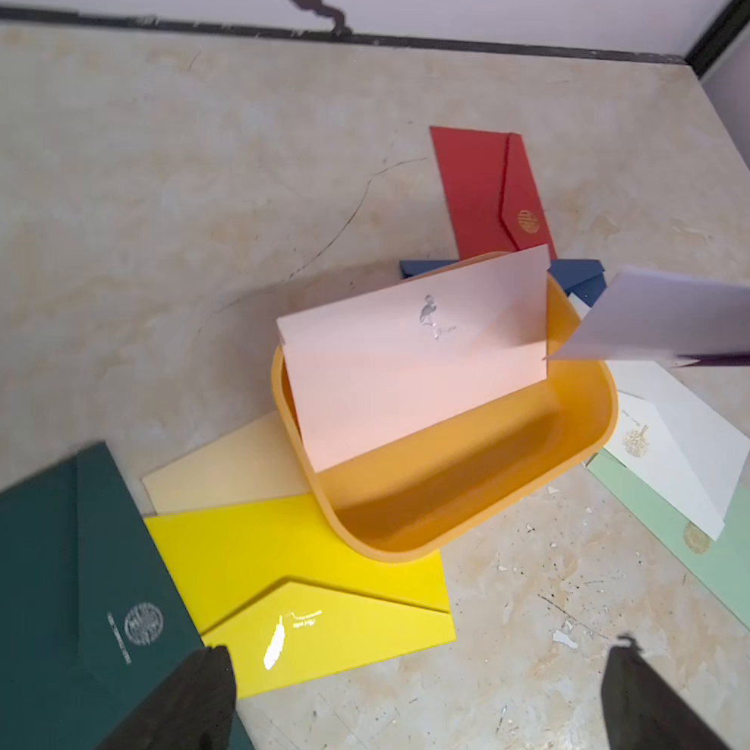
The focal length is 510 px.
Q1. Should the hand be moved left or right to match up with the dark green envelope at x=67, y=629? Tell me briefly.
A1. Easy: left.

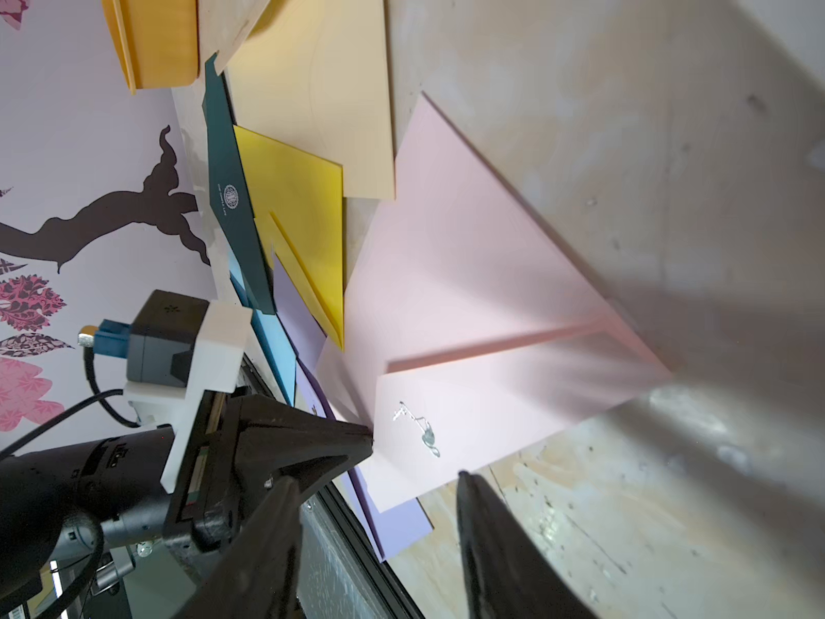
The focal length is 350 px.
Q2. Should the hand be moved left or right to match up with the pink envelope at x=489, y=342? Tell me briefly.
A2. Easy: right.

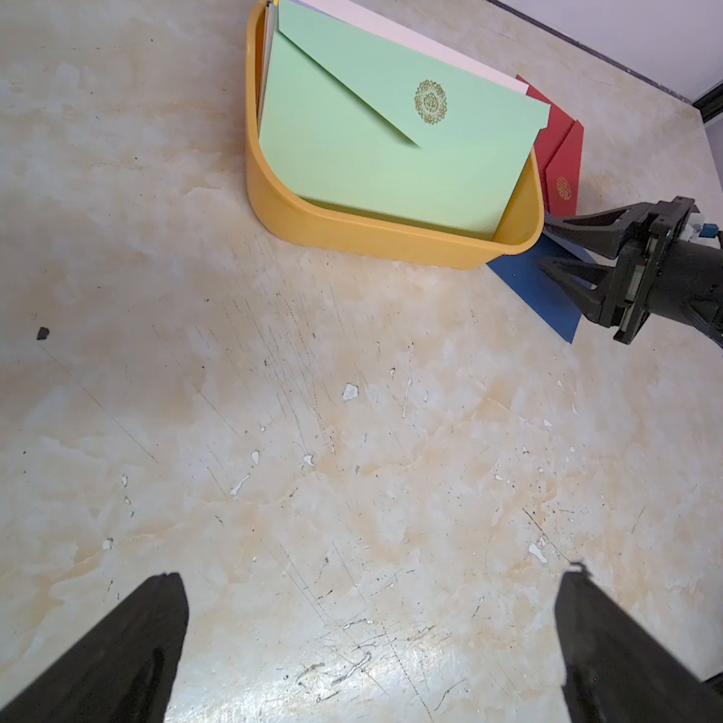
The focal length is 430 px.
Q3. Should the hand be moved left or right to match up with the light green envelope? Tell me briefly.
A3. Easy: right.

